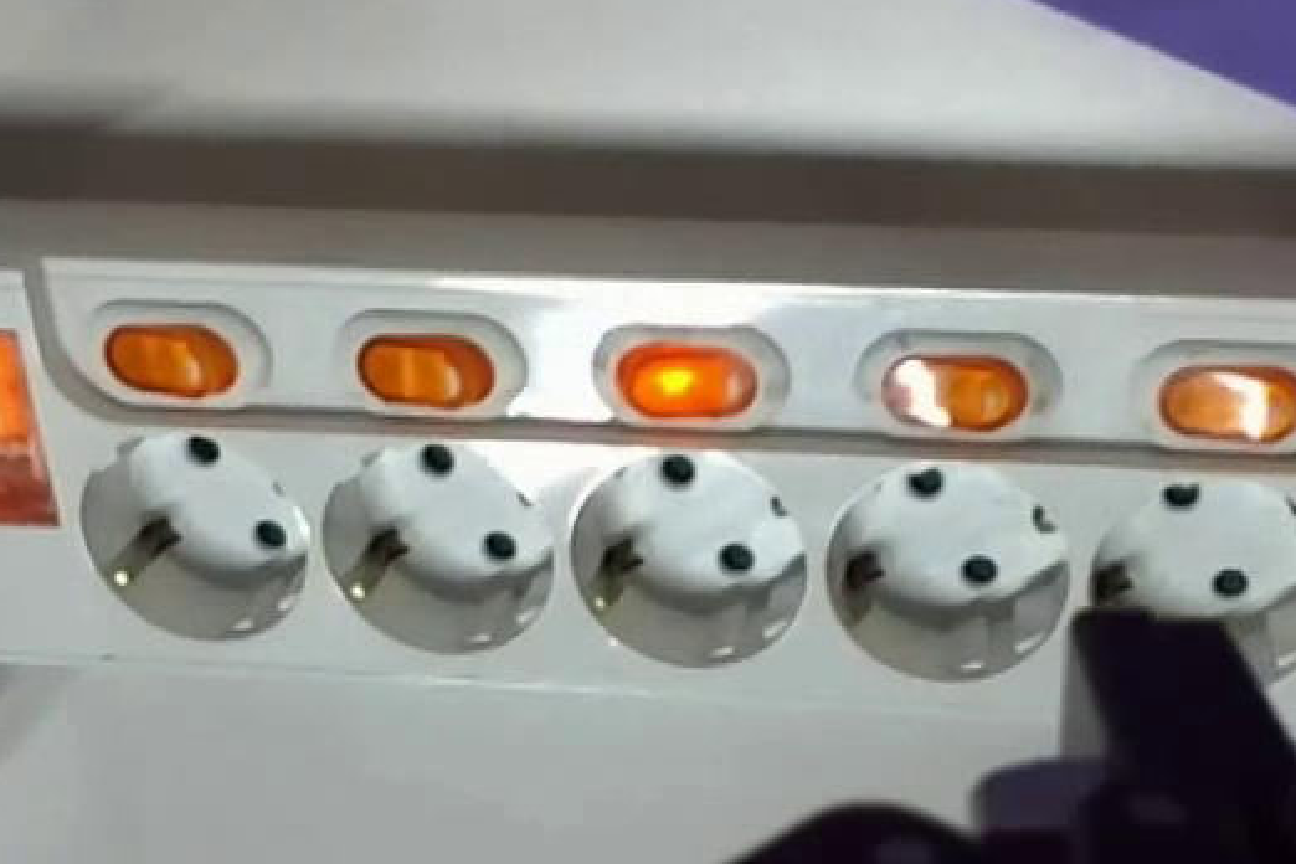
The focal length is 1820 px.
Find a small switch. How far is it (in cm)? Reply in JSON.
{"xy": [425, 371], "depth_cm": 28.3}
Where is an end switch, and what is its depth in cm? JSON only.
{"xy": [172, 356], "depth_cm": 28.5}
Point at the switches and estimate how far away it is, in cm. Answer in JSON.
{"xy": [952, 393], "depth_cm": 28.3}
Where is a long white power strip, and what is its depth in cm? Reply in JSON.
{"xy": [825, 674], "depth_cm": 30.6}
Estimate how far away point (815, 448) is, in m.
0.286
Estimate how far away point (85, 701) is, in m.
0.366
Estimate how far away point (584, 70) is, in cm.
29.9
